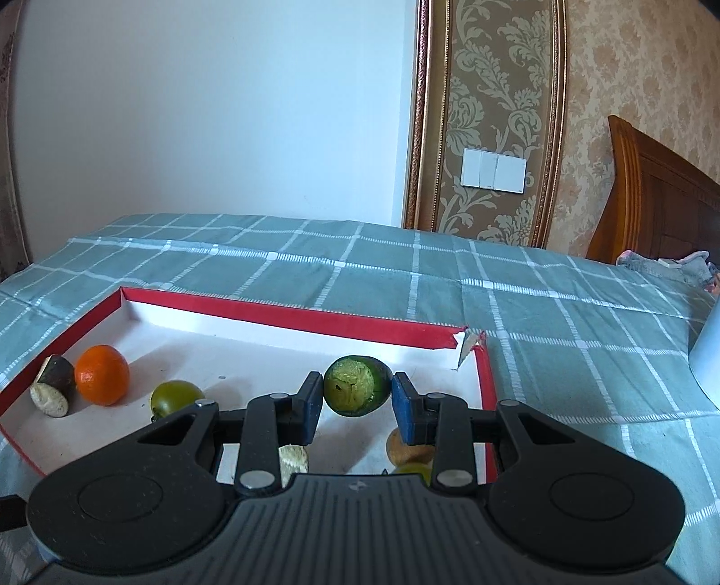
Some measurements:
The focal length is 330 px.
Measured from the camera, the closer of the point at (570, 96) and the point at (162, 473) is the point at (162, 473).
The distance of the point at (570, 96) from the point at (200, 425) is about 104.3 cm.
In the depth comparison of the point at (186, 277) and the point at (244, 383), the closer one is the point at (244, 383).
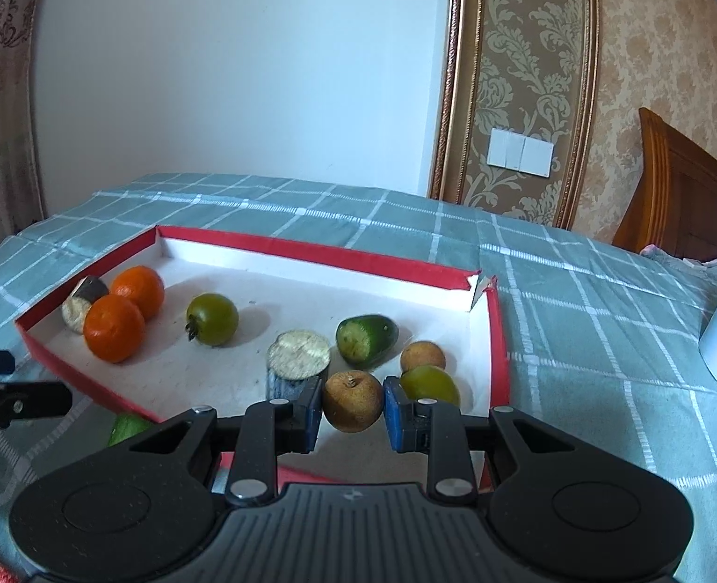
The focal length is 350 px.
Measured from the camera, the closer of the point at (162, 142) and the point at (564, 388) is the point at (564, 388).
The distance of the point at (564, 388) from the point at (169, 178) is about 74.7 cm.
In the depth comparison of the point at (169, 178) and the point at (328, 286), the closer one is the point at (328, 286).
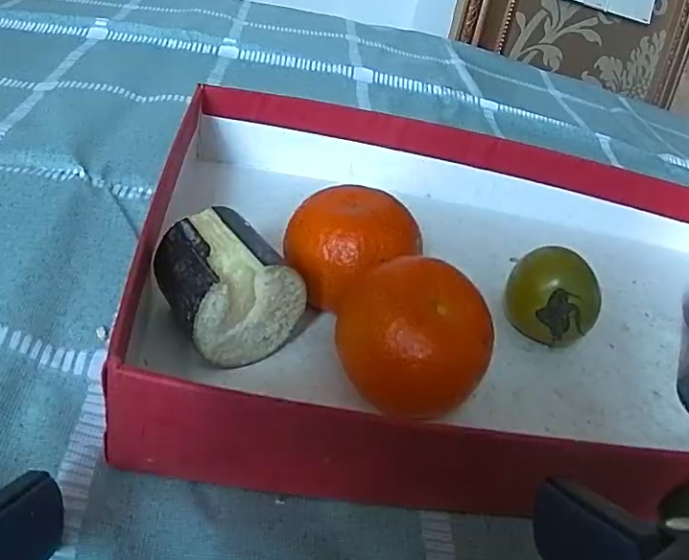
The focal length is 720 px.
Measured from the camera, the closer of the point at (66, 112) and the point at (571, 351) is the point at (571, 351).
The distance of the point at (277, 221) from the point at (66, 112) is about 13.3 cm.
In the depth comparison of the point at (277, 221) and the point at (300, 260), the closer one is the point at (300, 260).
